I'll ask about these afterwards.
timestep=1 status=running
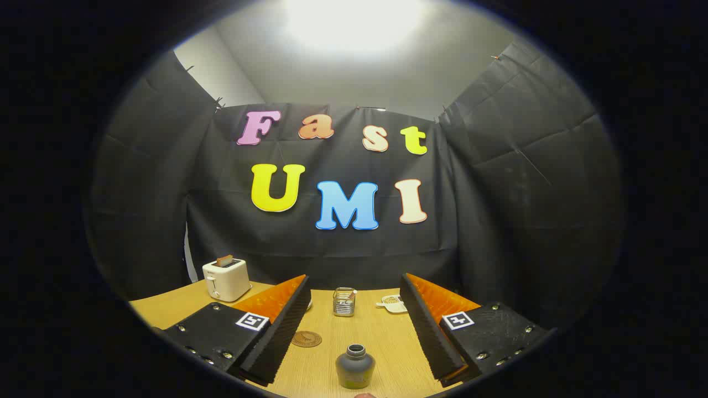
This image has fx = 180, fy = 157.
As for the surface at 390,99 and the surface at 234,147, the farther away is the surface at 390,99.
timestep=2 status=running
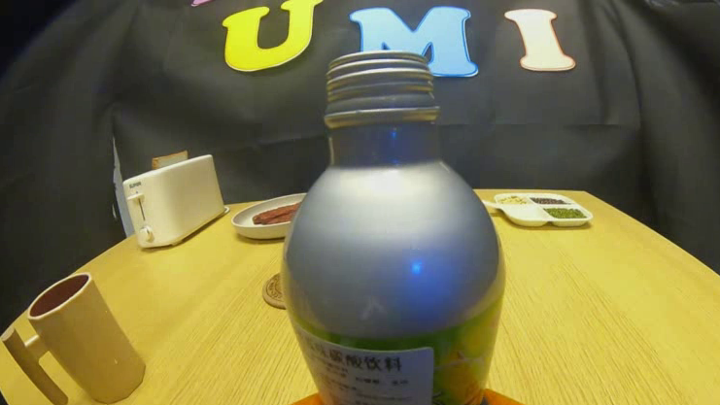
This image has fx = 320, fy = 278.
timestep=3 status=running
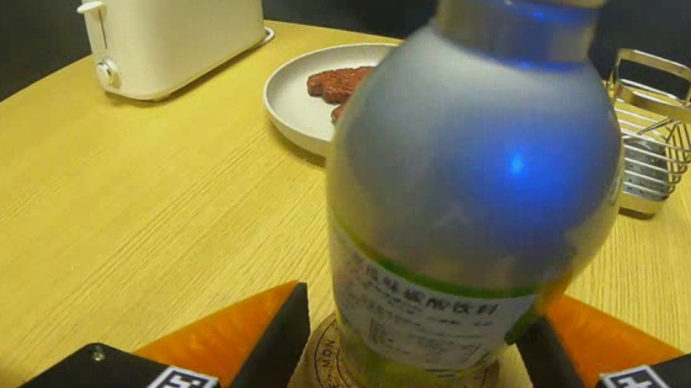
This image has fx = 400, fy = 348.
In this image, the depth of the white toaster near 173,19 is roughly 344 millimeters.
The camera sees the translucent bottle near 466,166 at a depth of 57 millimeters.
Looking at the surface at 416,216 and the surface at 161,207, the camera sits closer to the surface at 416,216.
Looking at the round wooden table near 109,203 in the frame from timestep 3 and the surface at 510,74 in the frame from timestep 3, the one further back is the round wooden table near 109,203 in the frame from timestep 3.
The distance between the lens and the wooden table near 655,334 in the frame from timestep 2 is 149 millimeters.
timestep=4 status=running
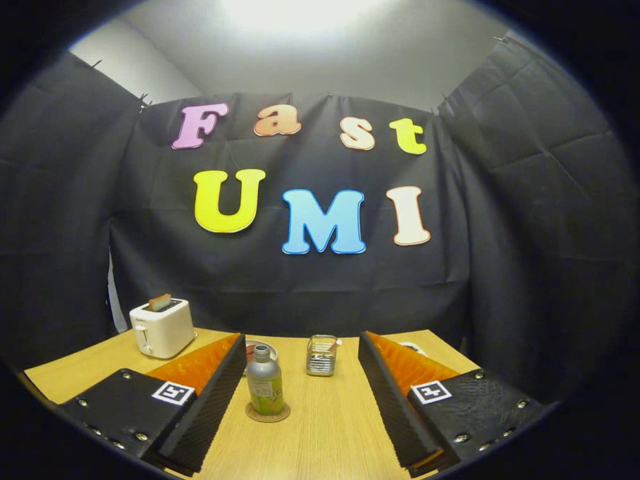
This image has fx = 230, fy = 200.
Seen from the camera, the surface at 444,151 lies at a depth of 902 millimeters.
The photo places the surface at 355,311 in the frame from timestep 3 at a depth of 99 millimeters.
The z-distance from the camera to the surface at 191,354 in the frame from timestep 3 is 103 millimeters.
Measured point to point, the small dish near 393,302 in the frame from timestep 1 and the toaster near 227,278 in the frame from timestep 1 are 621 millimeters apart.
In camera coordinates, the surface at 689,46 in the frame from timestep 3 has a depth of 350 millimeters.
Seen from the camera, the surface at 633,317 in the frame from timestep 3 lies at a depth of 169 millimeters.
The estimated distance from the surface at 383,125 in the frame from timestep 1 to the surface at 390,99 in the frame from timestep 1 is 1017 millimeters.
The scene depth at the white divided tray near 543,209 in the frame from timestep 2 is 434 millimeters.
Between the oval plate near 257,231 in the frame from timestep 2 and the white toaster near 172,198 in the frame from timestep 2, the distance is 219 millimeters.
